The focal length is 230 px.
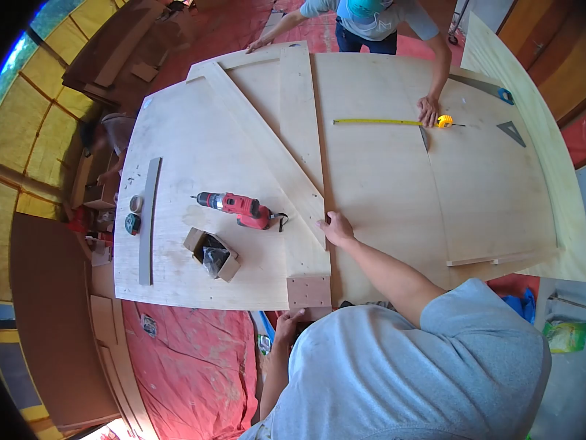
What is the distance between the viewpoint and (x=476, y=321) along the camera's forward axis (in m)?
0.188

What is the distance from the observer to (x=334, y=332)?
40.4 cm

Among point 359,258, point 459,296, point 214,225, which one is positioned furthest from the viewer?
point 214,225

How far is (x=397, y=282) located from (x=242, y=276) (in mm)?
548

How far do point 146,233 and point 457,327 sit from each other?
1103mm

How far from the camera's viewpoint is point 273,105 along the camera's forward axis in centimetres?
90.3

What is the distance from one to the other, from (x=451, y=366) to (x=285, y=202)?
0.705 m

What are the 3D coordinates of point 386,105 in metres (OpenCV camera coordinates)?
(0.399, -0.508, 0.841)

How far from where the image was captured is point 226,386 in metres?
1.377

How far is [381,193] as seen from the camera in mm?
787

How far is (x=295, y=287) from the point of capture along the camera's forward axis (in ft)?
2.373

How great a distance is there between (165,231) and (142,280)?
25.8 cm

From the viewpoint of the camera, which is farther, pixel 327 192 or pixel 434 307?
pixel 327 192

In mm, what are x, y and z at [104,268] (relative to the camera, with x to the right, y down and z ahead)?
(-1984, 475, 1694)

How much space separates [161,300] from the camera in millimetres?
809

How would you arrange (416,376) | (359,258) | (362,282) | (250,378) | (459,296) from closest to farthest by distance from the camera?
(416,376)
(459,296)
(359,258)
(362,282)
(250,378)

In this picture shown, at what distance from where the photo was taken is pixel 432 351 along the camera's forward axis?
0.642 feet

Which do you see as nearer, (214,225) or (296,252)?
(296,252)

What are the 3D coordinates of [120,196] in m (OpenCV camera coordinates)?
(-0.931, -0.135, 0.945)

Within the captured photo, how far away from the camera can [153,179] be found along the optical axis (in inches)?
36.06

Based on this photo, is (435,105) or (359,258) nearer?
(359,258)

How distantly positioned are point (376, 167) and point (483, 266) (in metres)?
0.602

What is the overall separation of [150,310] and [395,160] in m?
2.157
